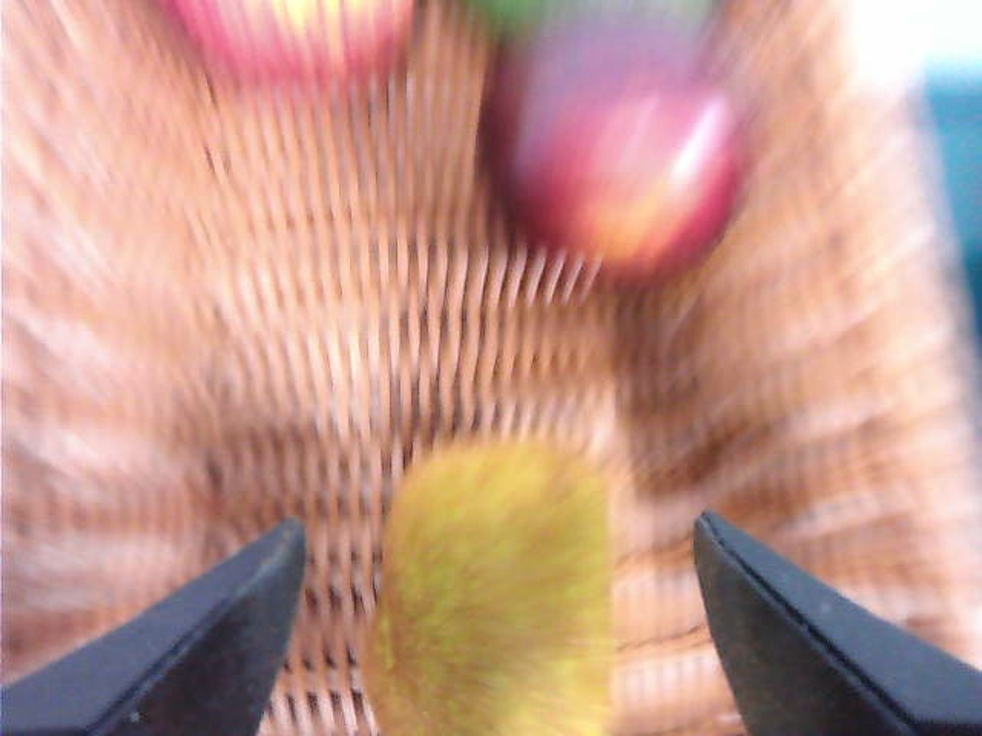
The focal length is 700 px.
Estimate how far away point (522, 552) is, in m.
0.137
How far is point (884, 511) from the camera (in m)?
0.145
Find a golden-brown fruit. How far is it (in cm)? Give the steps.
Location: (494, 589)
Edge pixels: (381, 587), (611, 587)
Span in pixels = 611 - 381 = 230 px
Physical span ≈ 4.7 cm
Depth = focal length * physical span / span in pixels = 700 * 4.7 / 230 = 14.3 cm
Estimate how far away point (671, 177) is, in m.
0.149
